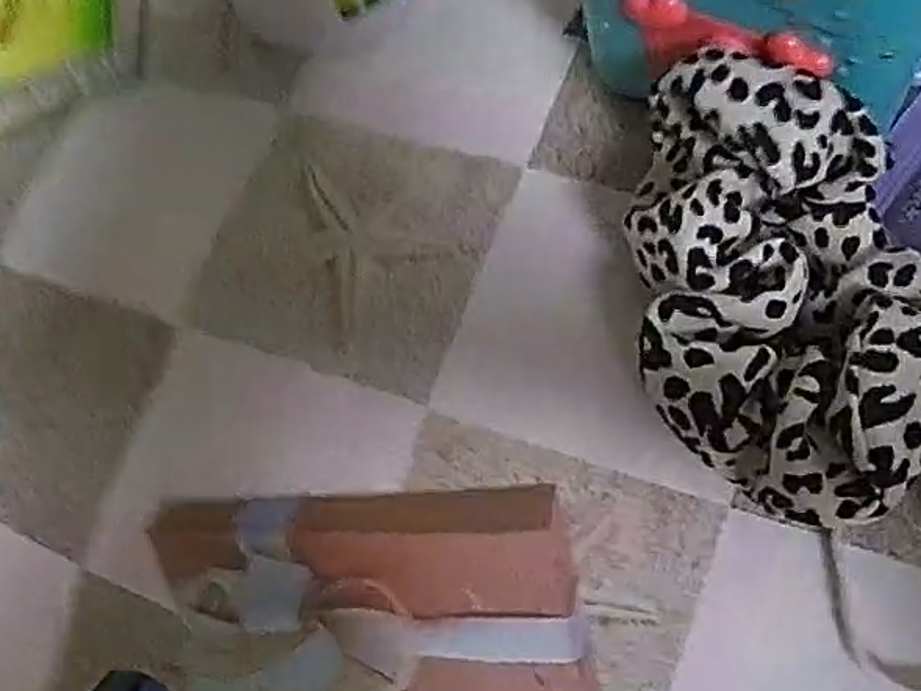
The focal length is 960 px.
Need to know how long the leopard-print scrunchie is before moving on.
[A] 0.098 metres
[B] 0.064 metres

A

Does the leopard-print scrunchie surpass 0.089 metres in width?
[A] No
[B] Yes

A

